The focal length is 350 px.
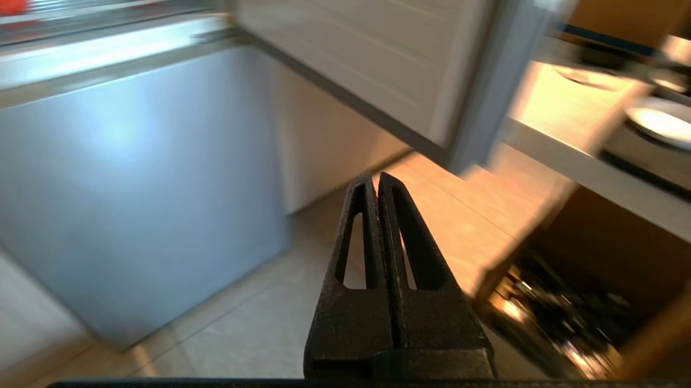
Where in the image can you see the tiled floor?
[227, 333]

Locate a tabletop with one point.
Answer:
[567,108]

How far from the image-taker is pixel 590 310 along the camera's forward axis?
1.100m

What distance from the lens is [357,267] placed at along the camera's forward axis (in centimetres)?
129.1

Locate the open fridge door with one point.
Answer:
(372,60)

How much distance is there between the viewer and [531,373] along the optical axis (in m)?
1.074

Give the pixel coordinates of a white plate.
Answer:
(661, 124)
